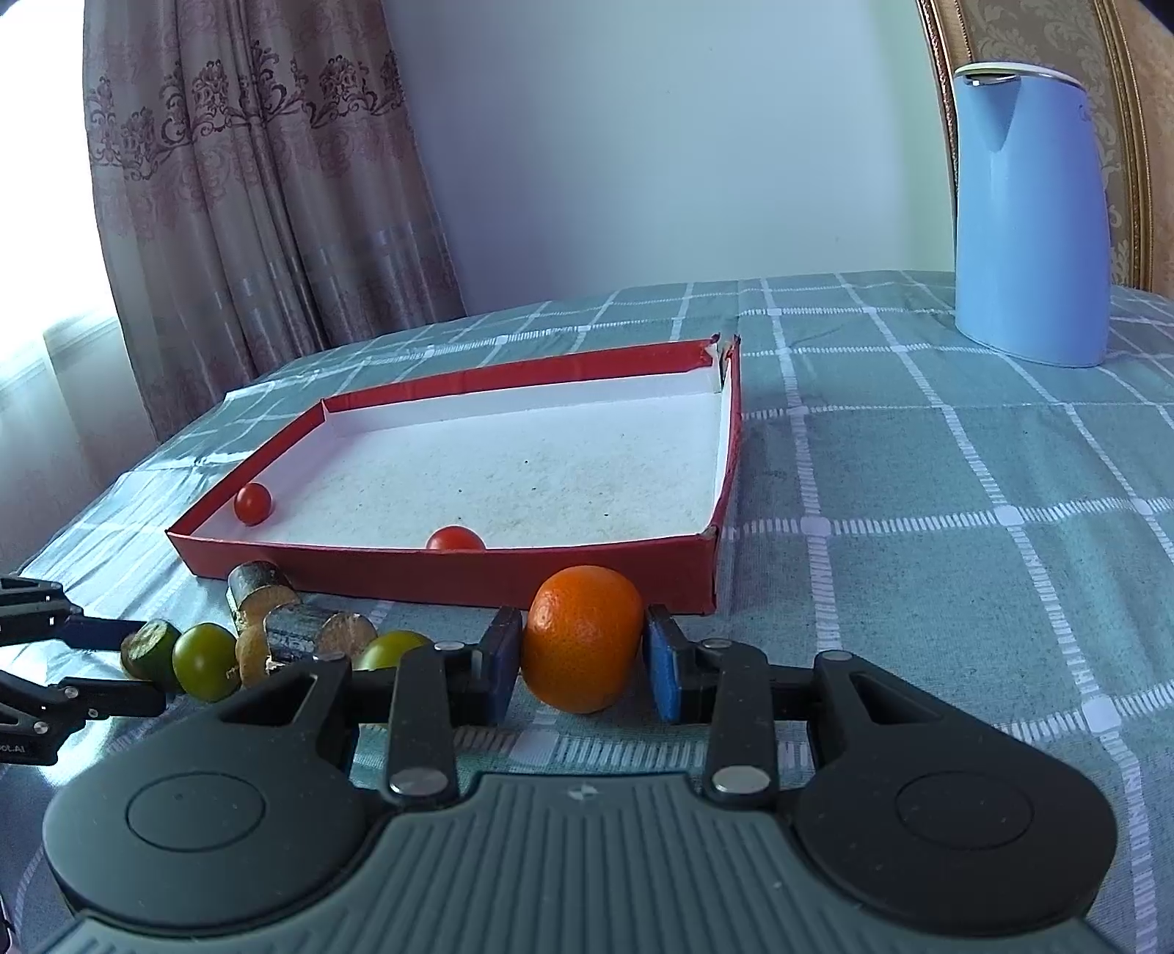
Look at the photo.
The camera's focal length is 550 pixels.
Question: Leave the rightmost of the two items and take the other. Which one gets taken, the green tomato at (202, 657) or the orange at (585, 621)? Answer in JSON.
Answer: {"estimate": "the green tomato"}

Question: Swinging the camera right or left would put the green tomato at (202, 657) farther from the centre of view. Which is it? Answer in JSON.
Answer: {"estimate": "right"}

